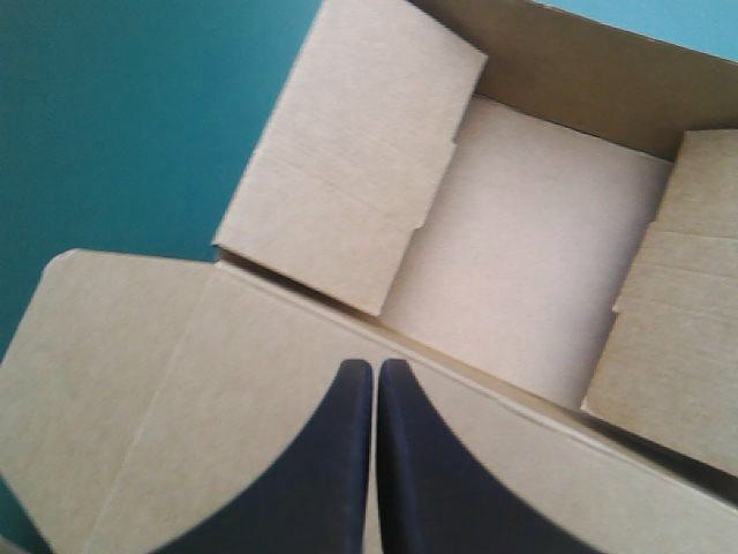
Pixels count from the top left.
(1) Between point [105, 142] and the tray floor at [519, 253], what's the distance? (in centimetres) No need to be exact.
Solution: 33
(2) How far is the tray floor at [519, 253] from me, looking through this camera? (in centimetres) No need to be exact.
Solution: 38
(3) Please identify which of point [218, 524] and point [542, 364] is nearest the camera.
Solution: point [218, 524]
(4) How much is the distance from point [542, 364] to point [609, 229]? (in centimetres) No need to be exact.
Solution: 10
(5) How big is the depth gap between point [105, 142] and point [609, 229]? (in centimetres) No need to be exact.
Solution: 8
